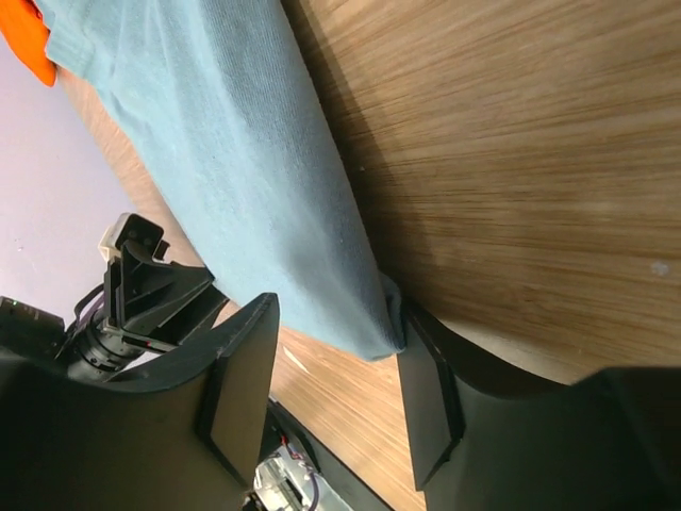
1. Is the cloth @ 202,80 found on the right side of the jaws from the camera's view? Answer yes or no.
No
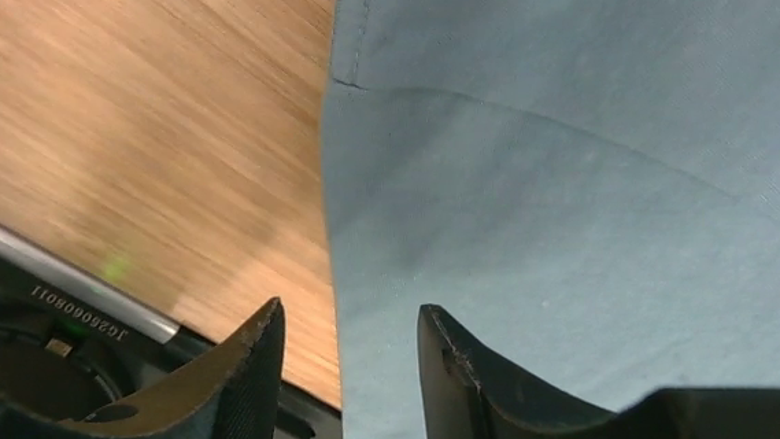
2. Is the cloth @ 564,110 found on the right side of the jaws from the camera's view? Answer yes or no.
Yes
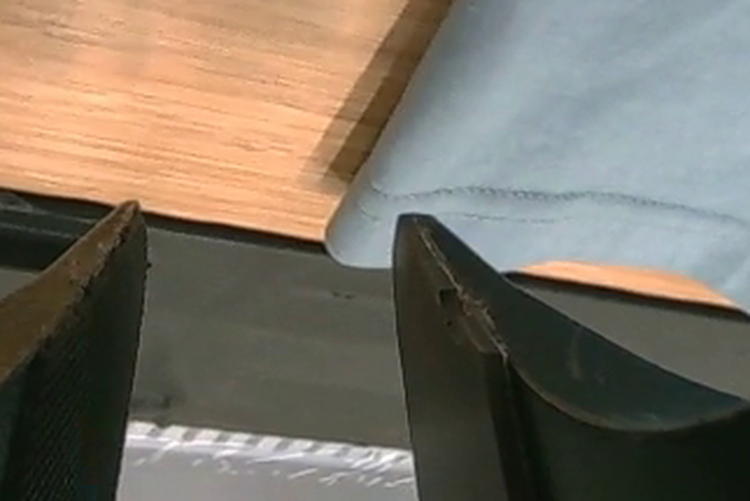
3. Is the cloth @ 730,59 found on the right side of the jaws from the camera's view? Answer yes or no.
Yes
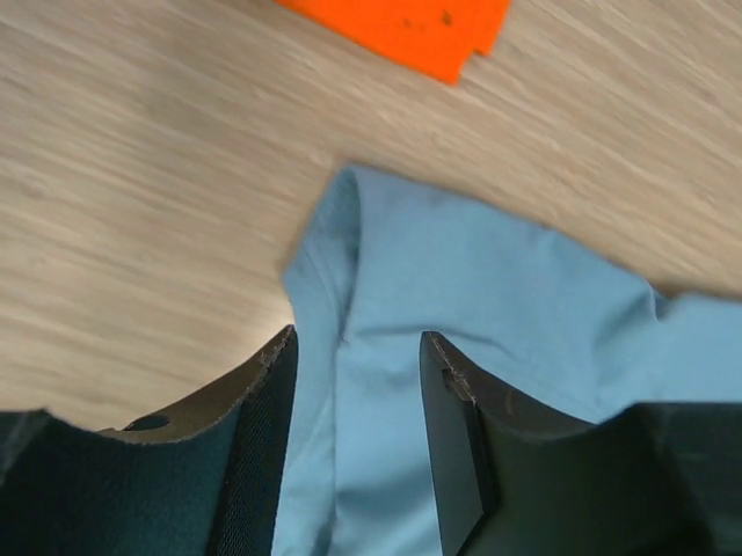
4. Is the cloth @ 400,257 found on the right side of the jaws from the camera's view? Answer yes or no.
Yes
